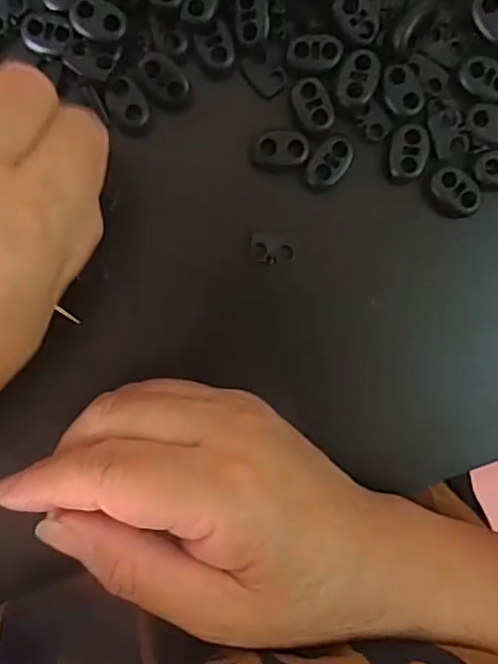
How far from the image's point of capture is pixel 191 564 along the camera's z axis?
18.4cm

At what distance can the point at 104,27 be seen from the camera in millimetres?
216

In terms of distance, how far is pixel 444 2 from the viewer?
0.234 m

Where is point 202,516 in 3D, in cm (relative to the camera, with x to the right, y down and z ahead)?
(-1.3, 5.2, 17.3)

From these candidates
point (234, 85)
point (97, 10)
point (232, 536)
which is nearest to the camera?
point (232, 536)

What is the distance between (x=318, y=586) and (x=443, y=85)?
7.14 inches

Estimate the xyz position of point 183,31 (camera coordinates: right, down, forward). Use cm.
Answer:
(-2.4, -11.0, 22.4)

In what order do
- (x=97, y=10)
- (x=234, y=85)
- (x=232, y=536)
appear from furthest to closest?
(x=234, y=85) → (x=97, y=10) → (x=232, y=536)

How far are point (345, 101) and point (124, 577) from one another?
0.589 feet

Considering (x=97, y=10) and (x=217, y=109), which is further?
(x=217, y=109)

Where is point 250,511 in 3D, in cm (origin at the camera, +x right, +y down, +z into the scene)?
(0.0, 5.0, 17.4)

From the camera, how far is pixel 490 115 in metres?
0.236

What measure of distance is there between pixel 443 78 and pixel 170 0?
0.341 ft

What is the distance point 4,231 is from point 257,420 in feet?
0.310

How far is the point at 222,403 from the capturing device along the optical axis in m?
0.200

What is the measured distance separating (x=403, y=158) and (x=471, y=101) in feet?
0.106

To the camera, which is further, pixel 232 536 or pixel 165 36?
pixel 165 36

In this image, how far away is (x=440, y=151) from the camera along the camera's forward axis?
23.7cm

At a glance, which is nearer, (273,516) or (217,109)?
(273,516)

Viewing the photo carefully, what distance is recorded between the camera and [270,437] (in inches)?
7.57

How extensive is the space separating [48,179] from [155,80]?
0.079 metres

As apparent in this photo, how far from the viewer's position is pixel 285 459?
0.189 meters

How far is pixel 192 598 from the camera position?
0.602 feet
